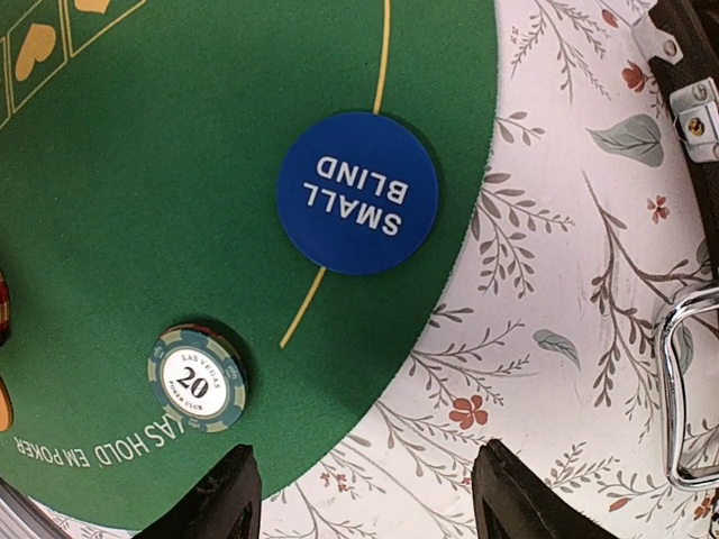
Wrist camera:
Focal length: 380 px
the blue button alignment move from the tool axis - 0.1 inches to the left; 2.4 inches up
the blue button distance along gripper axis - 1.9 inches
